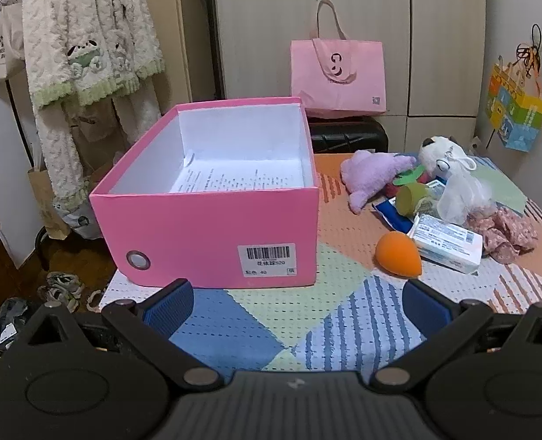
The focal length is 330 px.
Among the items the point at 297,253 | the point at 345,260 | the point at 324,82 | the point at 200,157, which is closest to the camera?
the point at 297,253

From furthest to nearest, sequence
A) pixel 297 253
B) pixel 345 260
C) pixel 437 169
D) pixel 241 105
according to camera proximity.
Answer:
pixel 241 105 > pixel 437 169 > pixel 345 260 > pixel 297 253

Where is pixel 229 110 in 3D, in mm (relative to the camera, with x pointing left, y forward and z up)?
(66, 485, 169)

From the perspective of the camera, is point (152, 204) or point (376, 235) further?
point (376, 235)

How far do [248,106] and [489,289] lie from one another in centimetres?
41.2

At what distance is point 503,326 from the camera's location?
7.3 cm

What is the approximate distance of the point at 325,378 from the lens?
61 mm

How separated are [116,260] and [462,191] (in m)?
0.364

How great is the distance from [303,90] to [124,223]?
867 millimetres

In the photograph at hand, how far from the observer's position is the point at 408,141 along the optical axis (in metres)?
1.224

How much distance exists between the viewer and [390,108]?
114.7 centimetres

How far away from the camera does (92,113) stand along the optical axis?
1.196 meters

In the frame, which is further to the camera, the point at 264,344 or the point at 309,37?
the point at 309,37

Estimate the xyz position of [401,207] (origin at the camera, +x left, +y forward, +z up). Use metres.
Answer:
(-0.149, 0.352, 0.013)

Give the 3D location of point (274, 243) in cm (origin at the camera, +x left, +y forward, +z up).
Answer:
(-0.3, 27.4, -1.9)

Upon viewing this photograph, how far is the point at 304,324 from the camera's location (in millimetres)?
272

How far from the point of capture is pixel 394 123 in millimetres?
1179

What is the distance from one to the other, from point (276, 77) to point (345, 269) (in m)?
0.946

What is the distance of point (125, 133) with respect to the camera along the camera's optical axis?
1.198 m

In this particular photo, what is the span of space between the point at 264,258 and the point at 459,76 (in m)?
1.225

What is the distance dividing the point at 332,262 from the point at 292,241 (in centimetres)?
8.1

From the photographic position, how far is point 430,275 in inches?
11.89

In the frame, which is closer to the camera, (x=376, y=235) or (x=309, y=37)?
(x=376, y=235)
